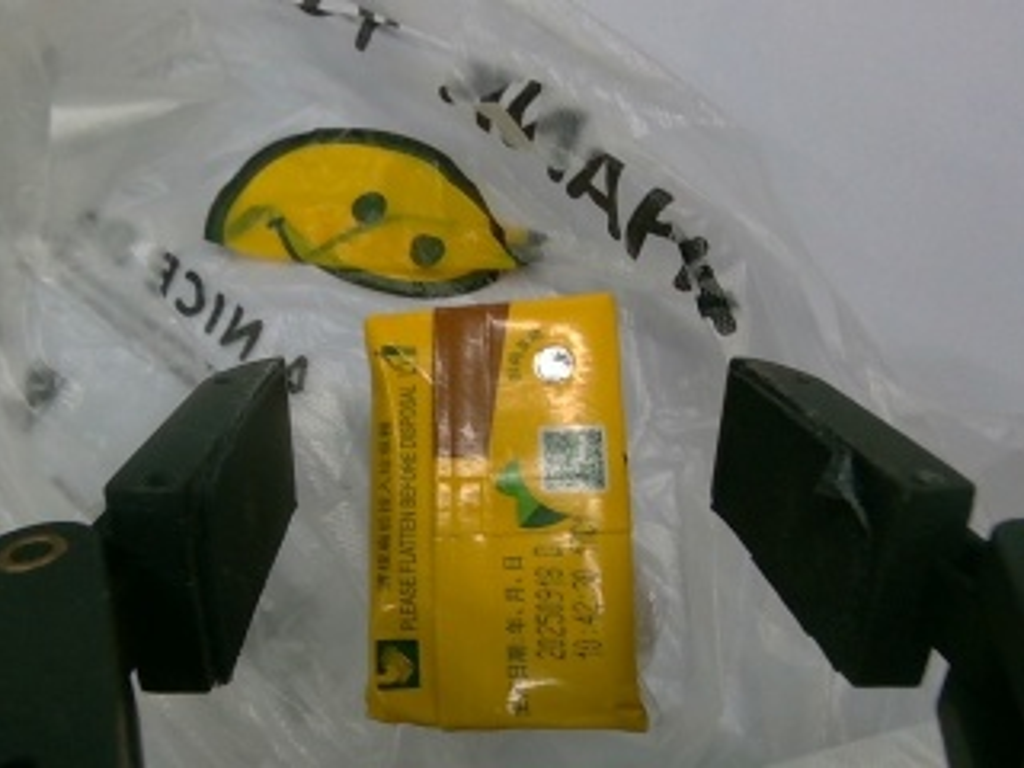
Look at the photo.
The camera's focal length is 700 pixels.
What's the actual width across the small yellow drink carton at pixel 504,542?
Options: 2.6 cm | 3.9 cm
3.9 cm

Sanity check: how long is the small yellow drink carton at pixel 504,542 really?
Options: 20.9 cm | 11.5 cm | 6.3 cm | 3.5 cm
6.3 cm

